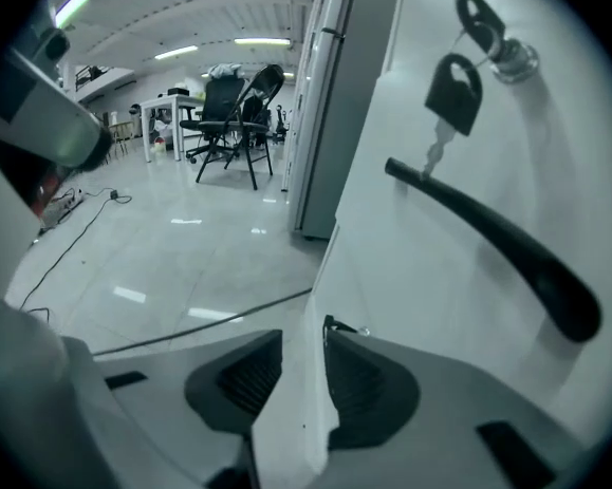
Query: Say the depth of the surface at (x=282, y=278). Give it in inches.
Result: About 18.1 in from the camera.
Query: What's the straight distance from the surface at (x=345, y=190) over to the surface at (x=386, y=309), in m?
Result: It's about 0.152 m.
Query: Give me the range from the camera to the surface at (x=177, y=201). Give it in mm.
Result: 714 mm, roughly.
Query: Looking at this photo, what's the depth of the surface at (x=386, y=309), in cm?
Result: Around 8.4 cm.
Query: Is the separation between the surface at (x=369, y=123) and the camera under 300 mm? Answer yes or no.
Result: Yes.
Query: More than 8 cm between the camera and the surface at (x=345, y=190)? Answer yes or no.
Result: Yes.
